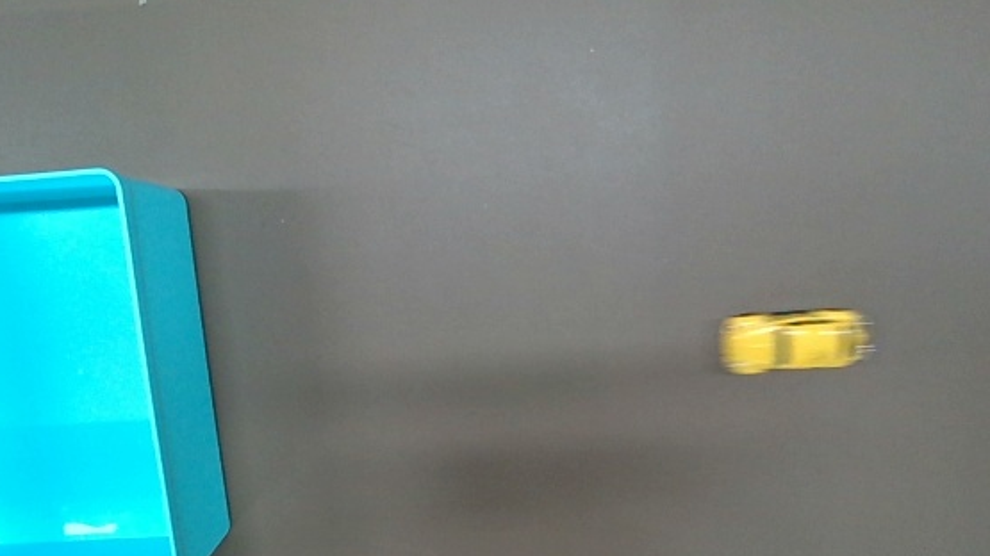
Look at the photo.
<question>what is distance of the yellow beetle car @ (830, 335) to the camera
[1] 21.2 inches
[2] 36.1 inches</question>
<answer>[1] 21.2 inches</answer>
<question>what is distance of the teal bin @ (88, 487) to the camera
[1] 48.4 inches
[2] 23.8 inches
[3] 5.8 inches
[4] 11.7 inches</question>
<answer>[2] 23.8 inches</answer>
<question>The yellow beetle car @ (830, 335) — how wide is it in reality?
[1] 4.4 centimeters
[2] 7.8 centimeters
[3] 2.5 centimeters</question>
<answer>[1] 4.4 centimeters</answer>
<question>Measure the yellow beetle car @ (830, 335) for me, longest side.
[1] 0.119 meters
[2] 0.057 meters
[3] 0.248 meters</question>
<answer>[1] 0.119 meters</answer>
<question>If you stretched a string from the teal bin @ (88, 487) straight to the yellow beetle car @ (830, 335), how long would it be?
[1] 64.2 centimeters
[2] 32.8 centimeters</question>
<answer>[1] 64.2 centimeters</answer>
